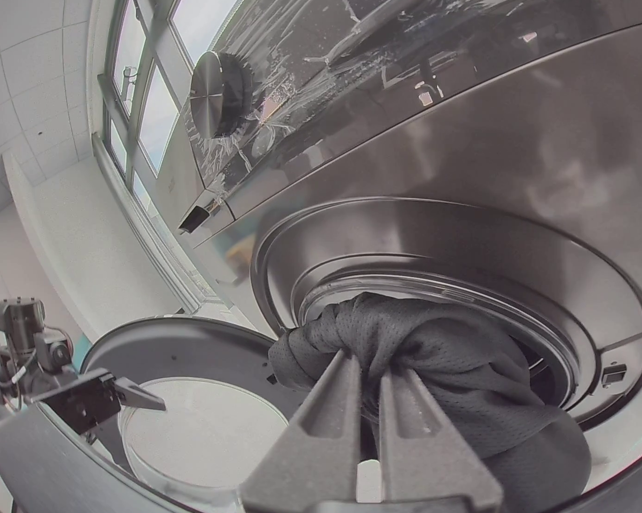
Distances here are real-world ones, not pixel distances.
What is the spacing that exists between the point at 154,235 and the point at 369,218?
3.601m

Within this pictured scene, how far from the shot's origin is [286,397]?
1.203ft

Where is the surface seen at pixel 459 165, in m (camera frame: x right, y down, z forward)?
(0.062, -0.040, 0.093)

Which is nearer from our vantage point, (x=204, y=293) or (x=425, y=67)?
(x=425, y=67)

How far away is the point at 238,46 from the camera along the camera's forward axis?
116 millimetres

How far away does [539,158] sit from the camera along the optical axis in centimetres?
6.9

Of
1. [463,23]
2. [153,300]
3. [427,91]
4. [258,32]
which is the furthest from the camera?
[153,300]

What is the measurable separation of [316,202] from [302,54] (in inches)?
3.57

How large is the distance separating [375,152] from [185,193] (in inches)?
9.11

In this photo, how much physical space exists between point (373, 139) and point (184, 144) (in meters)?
0.203

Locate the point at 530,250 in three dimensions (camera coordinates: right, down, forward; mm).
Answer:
(112, 0, 101)

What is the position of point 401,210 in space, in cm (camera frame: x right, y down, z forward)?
(4.7, -2.6, 13.4)

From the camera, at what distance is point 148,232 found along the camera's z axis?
2.902 meters

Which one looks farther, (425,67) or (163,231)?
(163,231)

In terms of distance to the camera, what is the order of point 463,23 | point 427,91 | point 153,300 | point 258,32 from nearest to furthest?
point 463,23 → point 427,91 → point 258,32 → point 153,300

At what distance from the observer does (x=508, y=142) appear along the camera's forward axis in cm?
7.3

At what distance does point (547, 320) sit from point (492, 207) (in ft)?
0.332

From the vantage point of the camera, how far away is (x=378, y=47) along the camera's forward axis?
0.075 metres

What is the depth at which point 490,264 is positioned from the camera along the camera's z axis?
123mm

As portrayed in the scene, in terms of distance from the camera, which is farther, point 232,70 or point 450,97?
point 232,70

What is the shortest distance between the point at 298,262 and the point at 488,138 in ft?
0.635

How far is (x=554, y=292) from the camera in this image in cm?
10.7

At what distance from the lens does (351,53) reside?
81 mm
